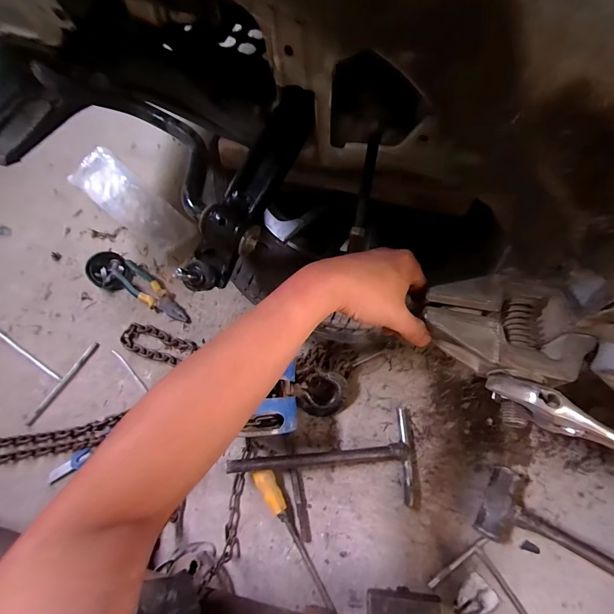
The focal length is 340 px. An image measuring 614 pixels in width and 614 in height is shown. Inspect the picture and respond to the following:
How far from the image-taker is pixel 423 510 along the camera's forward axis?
57.2cm

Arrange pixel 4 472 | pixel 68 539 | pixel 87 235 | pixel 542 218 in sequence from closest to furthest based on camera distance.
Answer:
pixel 68 539 < pixel 542 218 < pixel 4 472 < pixel 87 235

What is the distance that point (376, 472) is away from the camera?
598 millimetres

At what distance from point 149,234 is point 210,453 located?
0.69 metres

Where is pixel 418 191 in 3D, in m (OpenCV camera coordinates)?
(0.177, -0.184, 0.539)

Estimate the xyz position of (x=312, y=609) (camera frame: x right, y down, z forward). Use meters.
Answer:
(0.008, 0.386, 0.431)

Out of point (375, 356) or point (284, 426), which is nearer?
point (284, 426)

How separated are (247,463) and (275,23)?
596mm

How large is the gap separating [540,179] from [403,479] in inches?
19.59

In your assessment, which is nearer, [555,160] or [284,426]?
[555,160]

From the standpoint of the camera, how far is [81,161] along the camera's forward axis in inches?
35.01

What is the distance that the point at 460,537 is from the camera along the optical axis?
21.66 inches

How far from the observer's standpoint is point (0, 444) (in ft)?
2.04

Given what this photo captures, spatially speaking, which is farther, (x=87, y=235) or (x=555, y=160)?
(x=87, y=235)

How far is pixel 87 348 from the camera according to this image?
0.69 meters

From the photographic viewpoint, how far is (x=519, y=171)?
0.35 m

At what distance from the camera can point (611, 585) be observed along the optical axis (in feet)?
1.73

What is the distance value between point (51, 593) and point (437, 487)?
1.856ft

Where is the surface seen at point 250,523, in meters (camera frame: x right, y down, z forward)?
(-0.096, 0.367, 0.573)

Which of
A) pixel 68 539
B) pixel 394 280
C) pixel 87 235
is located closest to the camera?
pixel 68 539

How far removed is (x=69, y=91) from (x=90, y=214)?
398 millimetres

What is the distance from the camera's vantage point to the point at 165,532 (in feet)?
1.87

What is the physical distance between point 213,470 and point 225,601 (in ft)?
0.67
